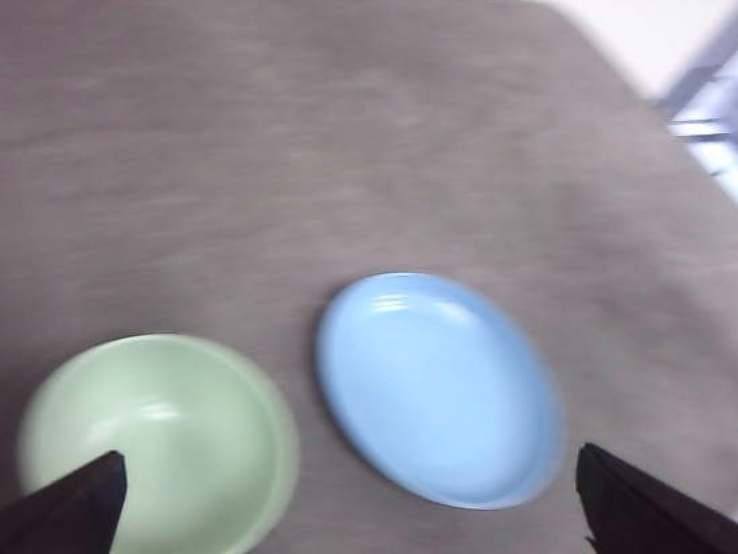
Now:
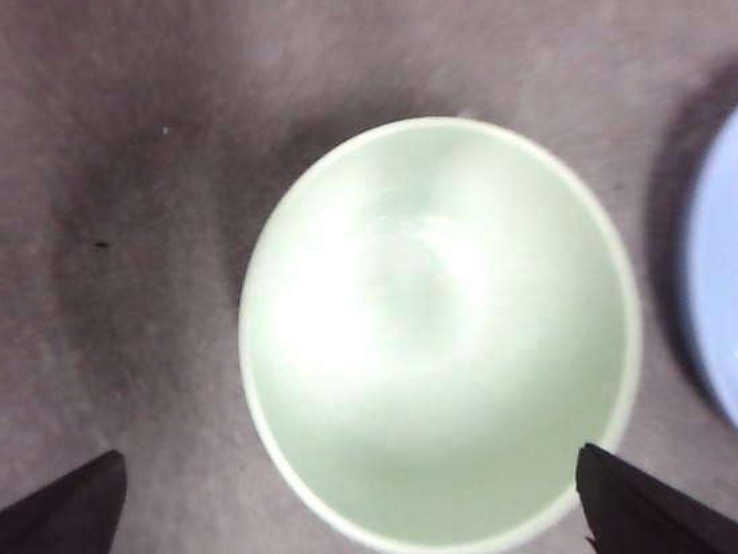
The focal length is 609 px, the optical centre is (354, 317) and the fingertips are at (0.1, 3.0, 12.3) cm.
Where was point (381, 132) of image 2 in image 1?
[104, 347]
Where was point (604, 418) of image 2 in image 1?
[270, 488]
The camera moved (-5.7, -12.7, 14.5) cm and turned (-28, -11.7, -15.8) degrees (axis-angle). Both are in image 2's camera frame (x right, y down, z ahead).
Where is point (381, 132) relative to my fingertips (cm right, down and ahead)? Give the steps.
Same point in image 1: (104, 347)
Lens distortion: small
Corrected for the turn = (104, 347) rotated by (28, 11.7, 15.8) degrees = (263, -18)
Shift in y = -18 - 132 = -150 px
Pixels from centre = -18 - 317 = -335 px
Depth = (focal length × move down - pixels from centre × move ahead) / shift = (609 × (-12.7) - (-335) × 14.5) / (-150) = (-7734.3 - (-4857.5)) / (-150) = -2876.8 / (-150) = 19.2 cm
Right of the camera = (x - centre x) × depth / focal length = (381 - 354) × 19.2 / 609 = 0.9 cm
Down from the camera = (y - centre y) × depth / focal length = (132 - 317) × 19.2 / 609 = -5.8 cm
From the fingertips = (right, down, depth) - fingertips = (0.9, -5.8, 19.2) - (0.1, 3.0, 12.3) = (0.8, -8.8, 6.9) cm
Is that point where the fingertips would close? no
